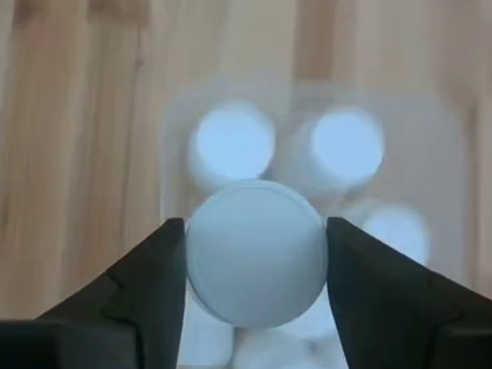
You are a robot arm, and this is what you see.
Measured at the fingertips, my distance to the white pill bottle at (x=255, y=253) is 9 millimeters.
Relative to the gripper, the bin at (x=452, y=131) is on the right.
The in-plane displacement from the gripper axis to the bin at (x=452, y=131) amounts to 148 millimeters right and 26 millimeters down.
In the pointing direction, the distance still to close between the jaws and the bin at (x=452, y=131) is 178 millimeters.
